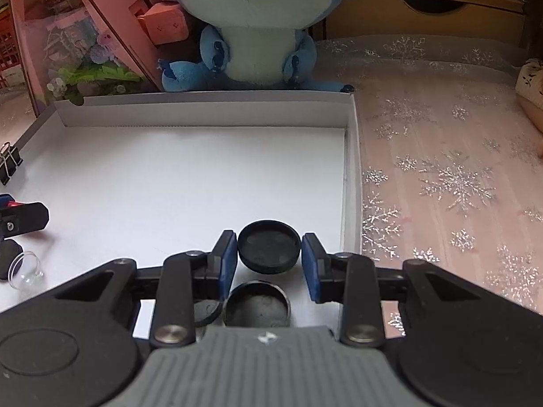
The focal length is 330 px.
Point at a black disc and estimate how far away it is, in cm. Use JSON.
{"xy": [268, 246], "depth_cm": 15.8}
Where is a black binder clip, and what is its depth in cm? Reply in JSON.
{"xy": [5, 158], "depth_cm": 23.1}
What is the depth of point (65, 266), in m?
0.19
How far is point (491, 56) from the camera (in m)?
0.28
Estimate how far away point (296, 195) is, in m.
0.21
